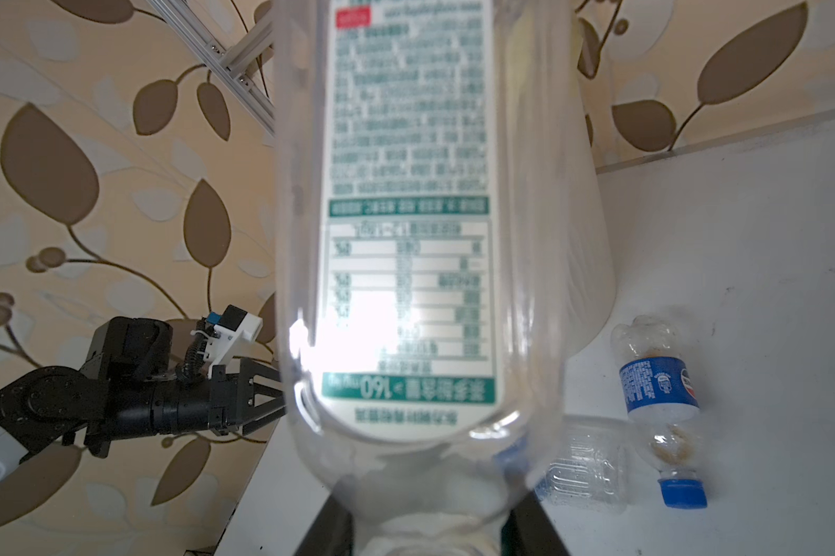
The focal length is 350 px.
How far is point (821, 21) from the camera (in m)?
0.375
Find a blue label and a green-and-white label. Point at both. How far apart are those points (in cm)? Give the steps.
Blue label: pixel (656, 380), depth ≈ 31.4 cm
Green-and-white label: pixel (404, 362), depth ≈ 7.2 cm
Gap across the image ≈ 21.7 cm
Depth gap = 31.4 - 7.2 = 24.2 cm
Total distance = √(gap across the image² + depth gap²) = √(21.7² + 24.2²) = 32.5 cm
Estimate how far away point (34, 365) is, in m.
0.495
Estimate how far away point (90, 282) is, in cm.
54.3
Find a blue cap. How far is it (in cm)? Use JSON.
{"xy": [685, 495], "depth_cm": 28.4}
